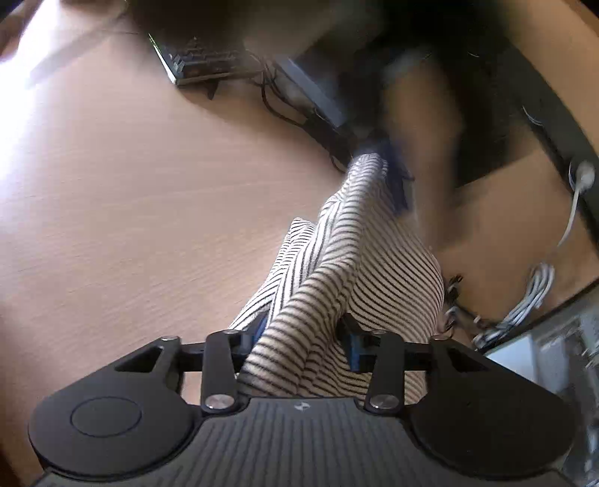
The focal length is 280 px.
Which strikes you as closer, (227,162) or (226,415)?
(226,415)

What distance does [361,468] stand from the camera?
1.53 inches

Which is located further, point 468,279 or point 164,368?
point 468,279

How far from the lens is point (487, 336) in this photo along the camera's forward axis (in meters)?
0.369

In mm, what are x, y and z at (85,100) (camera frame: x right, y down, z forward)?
(-175, -122, 156)

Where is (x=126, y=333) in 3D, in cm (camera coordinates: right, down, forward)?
(-8.6, 4.1, 11.7)

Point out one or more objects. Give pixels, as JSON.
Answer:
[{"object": "striped garment", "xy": [344, 262]}, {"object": "pale wooden table", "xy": [131, 206]}]

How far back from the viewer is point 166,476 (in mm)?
34

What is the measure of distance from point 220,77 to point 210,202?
23.2 centimetres

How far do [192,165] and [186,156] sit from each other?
0.037 feet

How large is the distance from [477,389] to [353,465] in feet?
0.122

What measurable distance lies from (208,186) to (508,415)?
0.716 ft

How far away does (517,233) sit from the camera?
1.175ft

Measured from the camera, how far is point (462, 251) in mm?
423

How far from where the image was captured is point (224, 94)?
0.297 metres

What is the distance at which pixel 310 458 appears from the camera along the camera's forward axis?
0.042 meters

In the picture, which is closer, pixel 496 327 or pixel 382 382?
pixel 382 382

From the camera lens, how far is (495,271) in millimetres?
393
